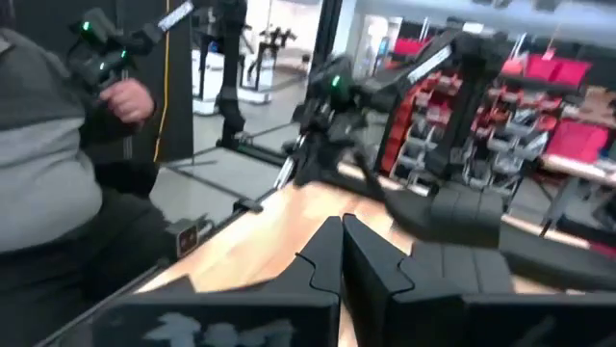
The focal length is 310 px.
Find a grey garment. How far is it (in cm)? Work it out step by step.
Position in the image: (50, 191)
Endpoints: (51, 55), (51, 240)
Apparent span = 240 - 55 = 185 px
Physical span ≈ 35.8 cm
Depth = focal length * physical span / apparent span = 310 * 35.8 / 185 = 60.0 cm
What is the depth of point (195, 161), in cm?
252.0
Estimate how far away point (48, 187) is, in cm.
59.8
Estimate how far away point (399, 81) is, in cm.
54.8
